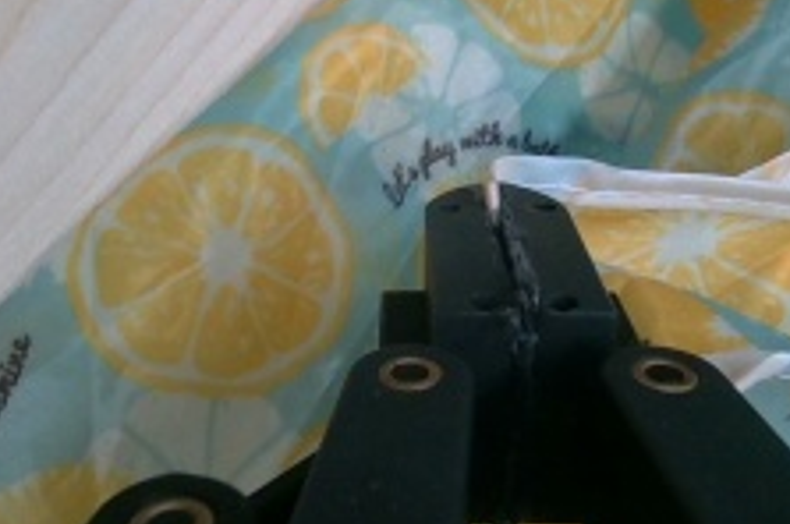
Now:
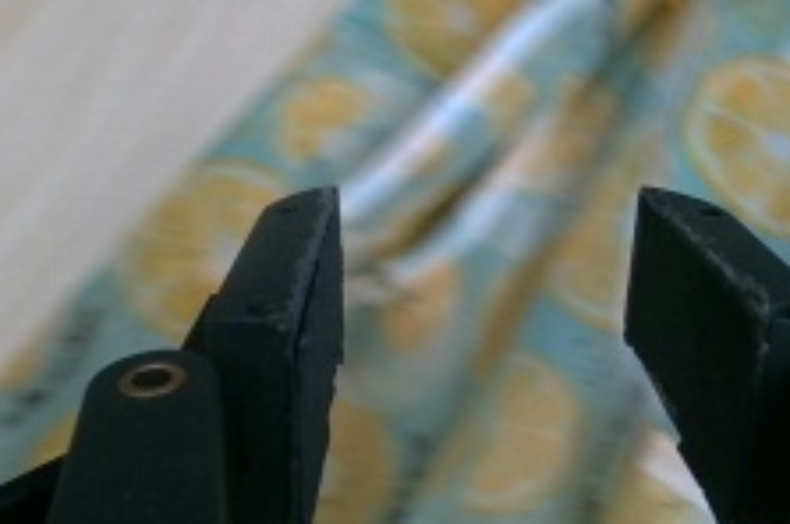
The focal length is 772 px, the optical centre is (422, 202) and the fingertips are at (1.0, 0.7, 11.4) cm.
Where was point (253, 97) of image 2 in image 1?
[267, 44]
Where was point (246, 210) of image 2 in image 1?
[253, 199]
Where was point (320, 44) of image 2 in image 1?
out of view
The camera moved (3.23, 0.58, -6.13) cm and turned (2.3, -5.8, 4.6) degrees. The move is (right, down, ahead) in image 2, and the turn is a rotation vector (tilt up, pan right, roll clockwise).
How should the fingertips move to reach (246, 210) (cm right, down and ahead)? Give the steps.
In image 1: (253, 199)
Lens distortion: small
Corrected for the turn = (253, 199) rotated by (-2.3, 5.8, -4.6) degrees = (335, 240)
Parallax in x = 335 - 246 = 89 px
Pixels from centre = 335 - 422 = -87 px
Depth = (focal length * move right - pixels from centre * move ahead) / parallax = (772 * 3.23 - (-87) * (-6.13)) / 89 = (2493.56 - 533.31) / 89 = 1960.25 / 89 = 22.0 cm
Right of the camera = (x - centre x) * depth / focal length = (246 - 422) * 22.0 / 772 = -5.0 cm
Down from the camera = (y - centre y) * depth / focal length = (210 - 202) * 22.0 / 772 = 0.2 cm
Offset = (right, down, depth) - fingertips = (-5.0, 0.2, 22.0) - (1.0, 0.7, 11.4) = (-6.0, -0.5, 10.6) cm
Between the fingers? no
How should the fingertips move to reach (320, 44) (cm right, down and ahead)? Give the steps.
In image 1: out of view, so can't triangulate
Depth by eye ~ 24.3 cm
Right of the camera = (x - centre x) * depth / focal length = (320 - 422) * 24.3 / 772 = -3.2 cm
Down from the camera = (y - centre y) * depth / focal length = (44 - 202) * 24.3 / 772 = -5.0 cm
Offset = (right, down, depth) - fingertips = (-3.2, -5.0, 24.3) - (1.0, 0.7, 11.4) = (-4.2, -5.7, 12.9) cm
Between the fingers? no
